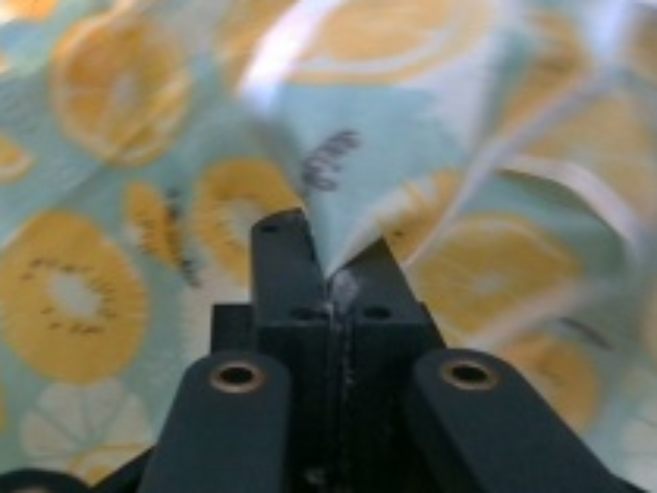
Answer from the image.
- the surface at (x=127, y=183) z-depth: 0.20 m
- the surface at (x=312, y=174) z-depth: 0.11 m
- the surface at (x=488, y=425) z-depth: 0.07 m
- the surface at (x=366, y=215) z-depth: 0.10 m
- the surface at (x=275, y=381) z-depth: 0.07 m
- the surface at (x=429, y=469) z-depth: 0.08 m
